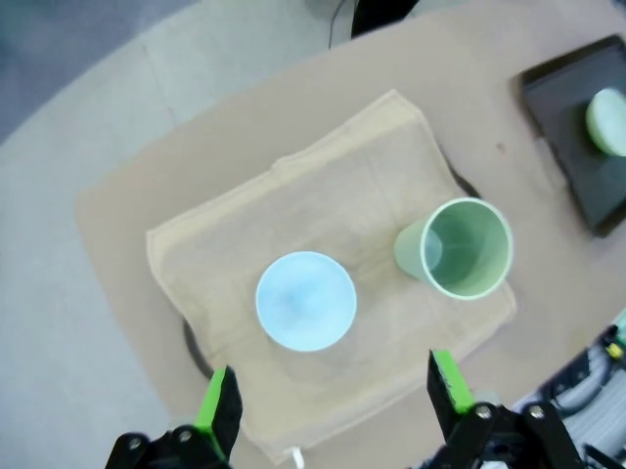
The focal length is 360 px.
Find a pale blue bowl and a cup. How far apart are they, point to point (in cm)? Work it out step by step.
Pale blue bowl: at (305, 292), depth ≈ 39.9 cm
Cup: at (457, 249), depth ≈ 37.7 cm
Difference in the image plane ≈ 17.8 cm
Depth difference = 39.9 − 37.7 = 2.2 cm
Distance = √(difference in the image plane² + depth difference²) = √(17.8² + 2.2²) = 17.9 cm
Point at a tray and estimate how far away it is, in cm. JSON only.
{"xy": [559, 87], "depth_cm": 40.3}
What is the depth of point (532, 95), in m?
0.406
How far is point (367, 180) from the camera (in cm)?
44.1
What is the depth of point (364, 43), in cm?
43.7
